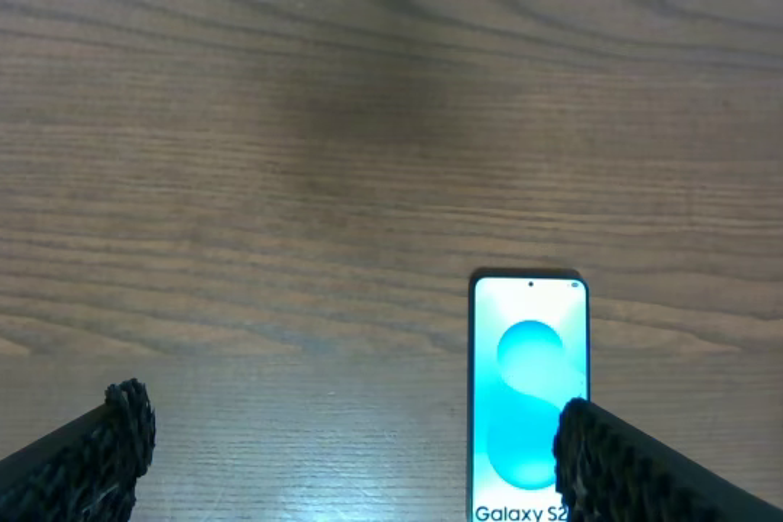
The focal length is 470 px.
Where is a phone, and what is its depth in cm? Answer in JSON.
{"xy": [529, 303], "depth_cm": 29.1}
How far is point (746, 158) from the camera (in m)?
0.320
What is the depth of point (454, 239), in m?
0.301
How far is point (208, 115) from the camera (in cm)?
29.7
